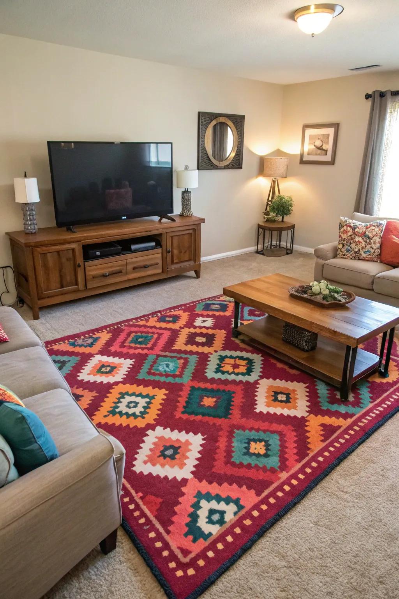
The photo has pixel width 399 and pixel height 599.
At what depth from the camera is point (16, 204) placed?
3752 mm

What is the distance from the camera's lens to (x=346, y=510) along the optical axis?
1729 millimetres

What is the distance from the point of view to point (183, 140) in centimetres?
479

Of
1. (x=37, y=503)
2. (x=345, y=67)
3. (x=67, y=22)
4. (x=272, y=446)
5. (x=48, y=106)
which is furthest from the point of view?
(x=345, y=67)

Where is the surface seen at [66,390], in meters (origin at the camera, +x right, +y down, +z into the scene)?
(-0.64, 0.44, 1.89)

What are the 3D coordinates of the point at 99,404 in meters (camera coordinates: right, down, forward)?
(-0.61, 0.64, 2.42)

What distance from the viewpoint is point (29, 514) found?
1.13 metres

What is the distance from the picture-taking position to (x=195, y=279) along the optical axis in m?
4.75

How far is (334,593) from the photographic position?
1400 mm

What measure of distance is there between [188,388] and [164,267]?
208 centimetres

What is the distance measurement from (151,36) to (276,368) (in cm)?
288

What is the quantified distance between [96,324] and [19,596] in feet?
8.10

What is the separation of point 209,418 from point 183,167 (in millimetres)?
3472

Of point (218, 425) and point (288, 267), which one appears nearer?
point (218, 425)

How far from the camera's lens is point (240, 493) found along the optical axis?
71.3 inches

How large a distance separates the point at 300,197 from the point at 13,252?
159 inches

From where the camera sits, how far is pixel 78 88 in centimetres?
384

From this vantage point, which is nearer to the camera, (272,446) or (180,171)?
(272,446)

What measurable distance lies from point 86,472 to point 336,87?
18.0 ft

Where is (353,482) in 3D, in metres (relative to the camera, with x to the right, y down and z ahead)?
(0.73, 0.87, 1.87)

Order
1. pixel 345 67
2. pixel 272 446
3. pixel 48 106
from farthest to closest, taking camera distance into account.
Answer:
pixel 345 67, pixel 48 106, pixel 272 446

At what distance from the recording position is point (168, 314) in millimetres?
3748
